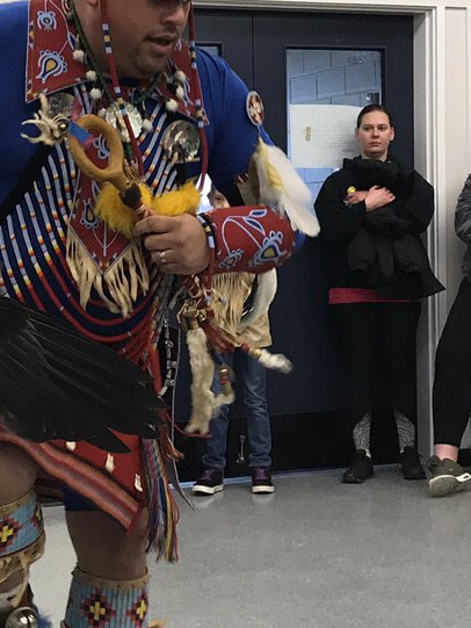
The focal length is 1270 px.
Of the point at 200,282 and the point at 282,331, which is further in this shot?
the point at 282,331

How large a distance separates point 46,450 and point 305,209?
0.64 m

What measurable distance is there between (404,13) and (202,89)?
3972 millimetres

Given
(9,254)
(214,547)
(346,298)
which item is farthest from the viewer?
(346,298)

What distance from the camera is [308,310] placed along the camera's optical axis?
5.81 metres

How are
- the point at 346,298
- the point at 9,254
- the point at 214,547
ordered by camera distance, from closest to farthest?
the point at 9,254, the point at 214,547, the point at 346,298

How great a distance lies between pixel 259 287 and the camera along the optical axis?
93.2 inches

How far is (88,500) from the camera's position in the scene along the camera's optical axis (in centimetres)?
213

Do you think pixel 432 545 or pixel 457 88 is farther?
pixel 457 88

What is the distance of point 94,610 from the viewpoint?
2229 millimetres

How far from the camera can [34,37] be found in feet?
6.81

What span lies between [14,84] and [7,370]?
1.55 ft

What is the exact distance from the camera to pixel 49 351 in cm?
199

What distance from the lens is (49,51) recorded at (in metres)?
2.07

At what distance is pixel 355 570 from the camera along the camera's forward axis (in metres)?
4.09

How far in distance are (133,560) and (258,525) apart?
2577 mm

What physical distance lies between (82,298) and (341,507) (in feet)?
10.5

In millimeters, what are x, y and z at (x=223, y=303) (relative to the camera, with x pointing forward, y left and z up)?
(2230, 22, 18)

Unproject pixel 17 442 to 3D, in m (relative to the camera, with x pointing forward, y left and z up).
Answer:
(2.05, 0.35, -0.21)

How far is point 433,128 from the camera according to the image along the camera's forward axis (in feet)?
19.6

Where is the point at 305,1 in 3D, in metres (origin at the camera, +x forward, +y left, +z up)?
(5.62, -0.31, 1.37)

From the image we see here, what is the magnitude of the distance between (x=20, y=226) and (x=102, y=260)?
149mm

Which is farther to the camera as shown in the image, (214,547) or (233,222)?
(214,547)
